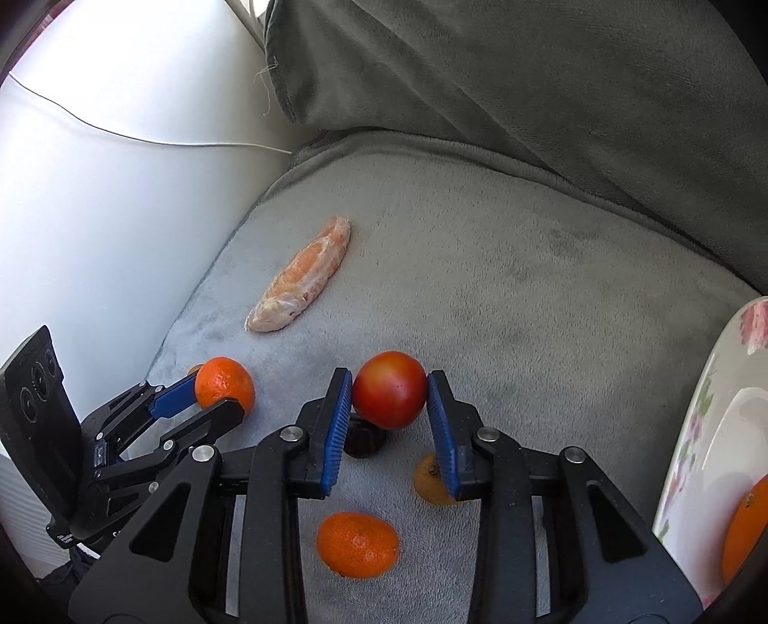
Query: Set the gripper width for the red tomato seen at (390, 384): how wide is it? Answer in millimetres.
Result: 29
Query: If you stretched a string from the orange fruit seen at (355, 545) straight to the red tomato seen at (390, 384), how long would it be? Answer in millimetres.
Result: 72
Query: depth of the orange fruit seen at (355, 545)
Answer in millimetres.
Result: 91
